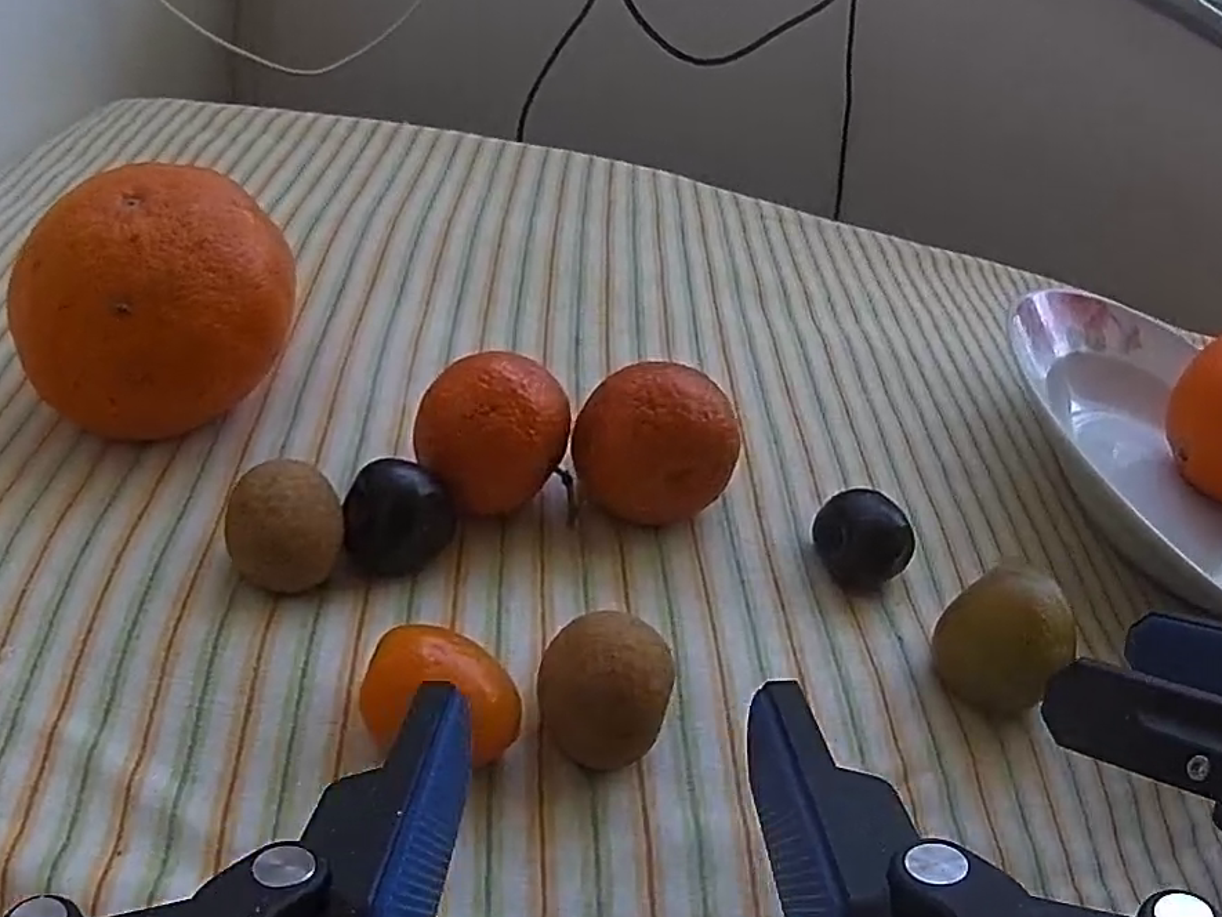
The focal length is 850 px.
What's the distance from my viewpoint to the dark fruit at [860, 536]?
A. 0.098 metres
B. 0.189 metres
B.
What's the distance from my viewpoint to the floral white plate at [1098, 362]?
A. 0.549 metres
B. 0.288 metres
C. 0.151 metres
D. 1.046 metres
B.
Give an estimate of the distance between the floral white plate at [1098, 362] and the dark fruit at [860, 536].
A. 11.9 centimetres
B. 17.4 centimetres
B.
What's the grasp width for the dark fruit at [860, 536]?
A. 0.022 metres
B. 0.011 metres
A.
